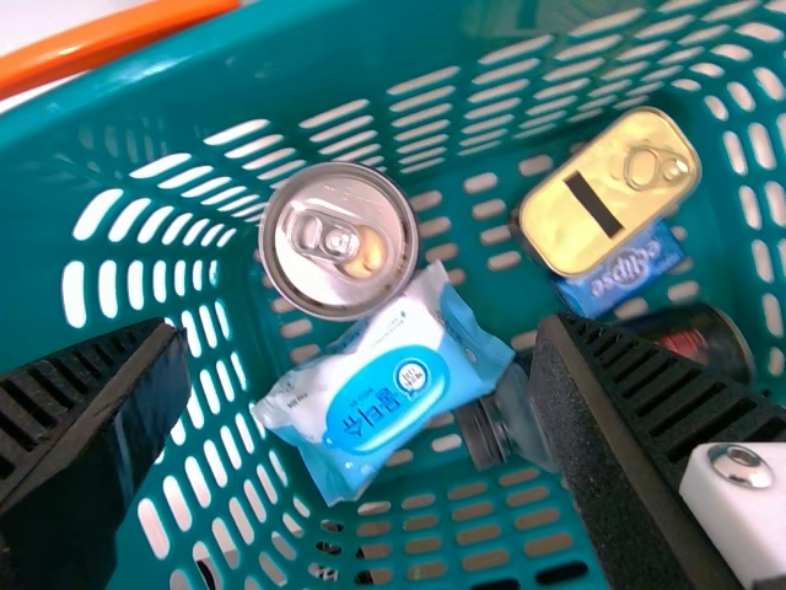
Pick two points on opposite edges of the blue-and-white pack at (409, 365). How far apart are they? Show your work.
Real size ~ 13.5 cm
Endpoints: (301, 452), (472, 315)
Size in the image = sqrt((472 - 301)**2 + (452 - 315)**2) = 219 px
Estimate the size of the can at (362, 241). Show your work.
Real size ~ 5.5 cm
Endpoints: (259, 241), (418, 241)
Size in the image = 418 - 259 = 159 px
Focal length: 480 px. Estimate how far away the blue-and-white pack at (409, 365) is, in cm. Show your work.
Depth = focal length * real size / size in the image = 480 * 13.5 / 219 = 29.6 cm
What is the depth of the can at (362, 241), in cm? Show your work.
Depth = focal length * real size / size in the image = 480 * 5.5 / 159 = 16.6 cm
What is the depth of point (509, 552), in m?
0.246
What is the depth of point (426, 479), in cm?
32.1
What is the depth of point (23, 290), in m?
0.161
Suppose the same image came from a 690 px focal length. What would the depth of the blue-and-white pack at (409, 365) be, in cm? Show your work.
Depth = focal length * real size / size in the image = 690 * 13.5 / 219 = 42.5 cm
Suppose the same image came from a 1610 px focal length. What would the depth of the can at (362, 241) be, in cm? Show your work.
Depth = focal length * real size / size in the image = 1610 * 5.5 / 159 = 55.7 cm
